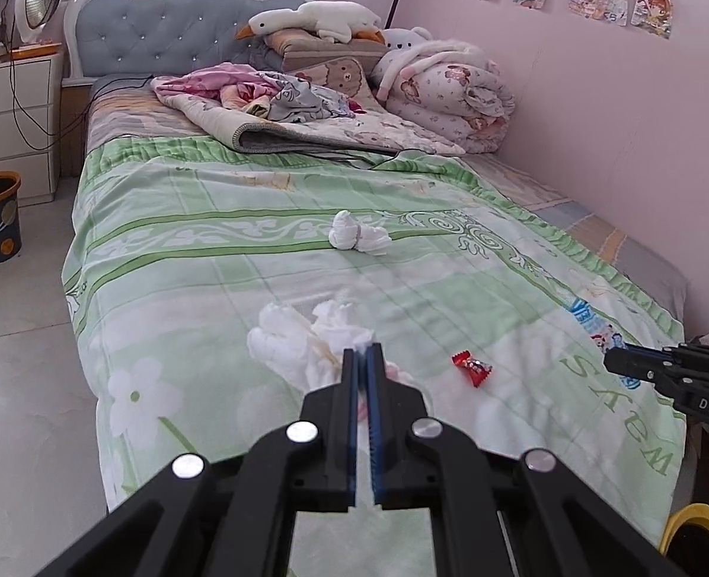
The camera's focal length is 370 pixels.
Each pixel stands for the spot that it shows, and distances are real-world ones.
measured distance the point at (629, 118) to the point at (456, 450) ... 1.84 m.
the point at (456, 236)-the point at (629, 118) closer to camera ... The point at (456, 236).
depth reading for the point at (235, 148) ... 0.67 m.
